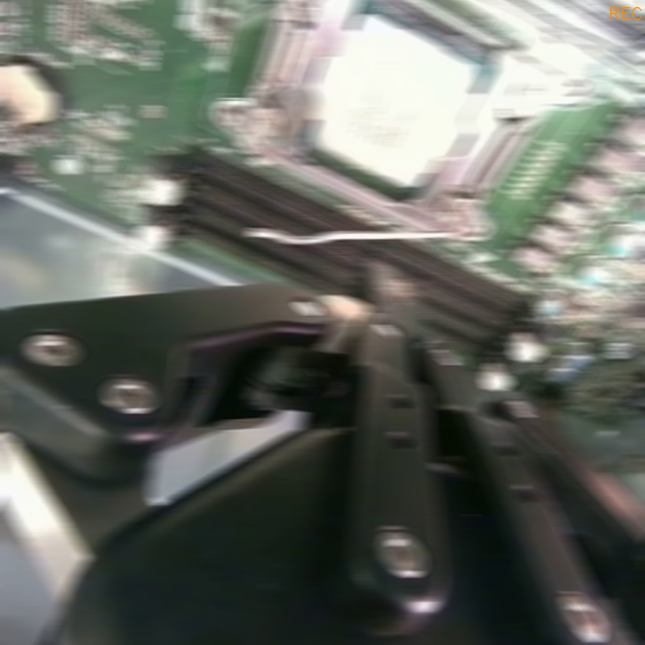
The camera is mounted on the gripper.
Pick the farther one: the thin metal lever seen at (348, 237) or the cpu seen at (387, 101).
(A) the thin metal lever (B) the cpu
(A) the thin metal lever
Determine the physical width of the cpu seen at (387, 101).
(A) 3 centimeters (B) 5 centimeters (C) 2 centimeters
(B) 5 centimeters
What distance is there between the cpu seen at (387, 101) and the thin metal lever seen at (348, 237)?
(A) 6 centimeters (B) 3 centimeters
(A) 6 centimeters
